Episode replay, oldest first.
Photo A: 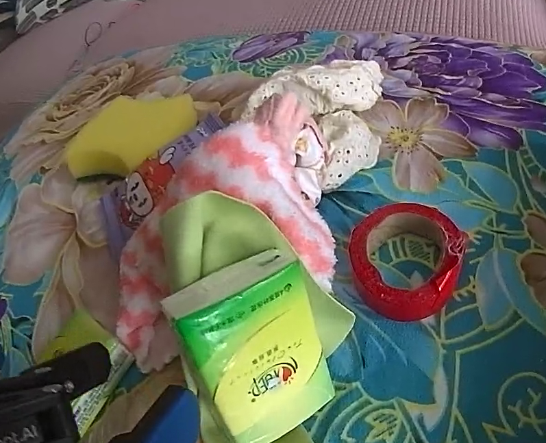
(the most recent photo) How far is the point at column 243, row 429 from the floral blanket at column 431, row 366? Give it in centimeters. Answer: 8.0cm
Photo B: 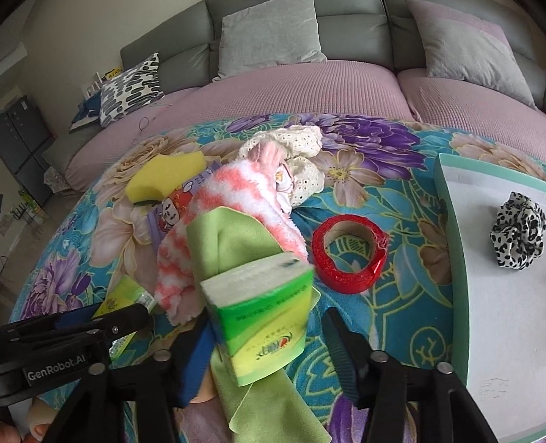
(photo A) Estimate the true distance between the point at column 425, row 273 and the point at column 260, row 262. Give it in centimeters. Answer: 8.5cm
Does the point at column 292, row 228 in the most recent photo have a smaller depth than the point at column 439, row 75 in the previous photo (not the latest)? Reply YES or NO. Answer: YES
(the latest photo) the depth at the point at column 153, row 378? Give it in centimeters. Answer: 5.6cm
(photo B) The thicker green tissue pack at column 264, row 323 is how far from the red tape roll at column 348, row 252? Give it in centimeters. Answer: 9.2cm
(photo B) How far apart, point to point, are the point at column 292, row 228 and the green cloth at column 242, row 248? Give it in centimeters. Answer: 3.3cm
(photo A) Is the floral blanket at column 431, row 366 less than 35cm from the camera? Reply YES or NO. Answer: YES
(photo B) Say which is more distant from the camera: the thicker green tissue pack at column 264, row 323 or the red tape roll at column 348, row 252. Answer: The red tape roll
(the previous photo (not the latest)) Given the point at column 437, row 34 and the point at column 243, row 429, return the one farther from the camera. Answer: The point at column 437, row 34
